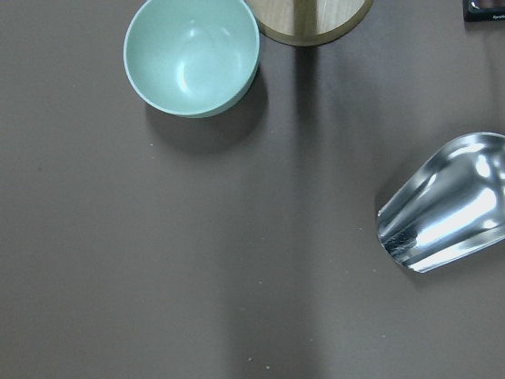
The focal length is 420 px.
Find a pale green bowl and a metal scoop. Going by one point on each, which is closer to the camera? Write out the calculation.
Pale green bowl: pixel (191, 50), depth ~ 45.5 cm
Metal scoop: pixel (475, 193), depth ~ 38.9 cm
Depths: 38.9 < 45.5
Closer: metal scoop
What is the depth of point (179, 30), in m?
0.449
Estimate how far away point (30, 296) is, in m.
0.455
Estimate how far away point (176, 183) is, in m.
0.451
